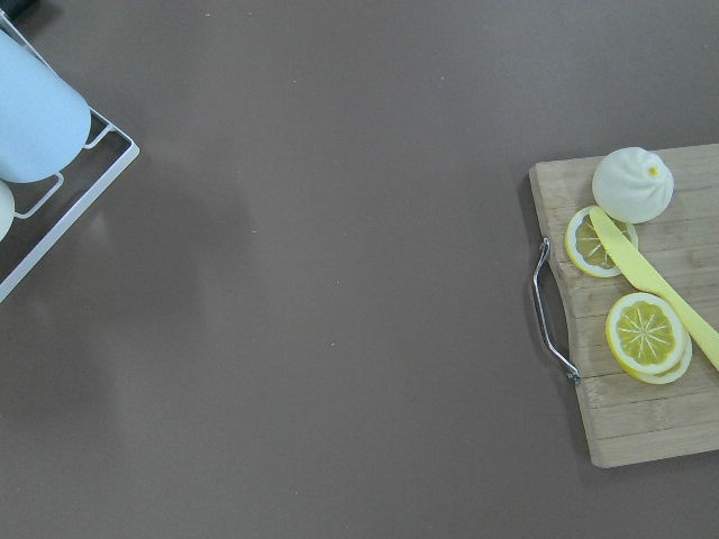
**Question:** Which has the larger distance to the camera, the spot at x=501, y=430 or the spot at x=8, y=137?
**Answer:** the spot at x=501, y=430

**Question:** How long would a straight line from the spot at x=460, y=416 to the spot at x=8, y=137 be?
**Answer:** 34.7 cm

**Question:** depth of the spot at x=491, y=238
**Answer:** 42.3 cm

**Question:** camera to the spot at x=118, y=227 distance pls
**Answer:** 41.1 cm

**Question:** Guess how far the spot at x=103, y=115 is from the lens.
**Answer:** 43.1 cm

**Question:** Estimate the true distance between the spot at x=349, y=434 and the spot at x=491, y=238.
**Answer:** 18.9 cm

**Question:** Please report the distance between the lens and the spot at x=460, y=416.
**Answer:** 39.1 cm

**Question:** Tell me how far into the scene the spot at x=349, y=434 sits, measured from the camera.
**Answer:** 38.5 cm

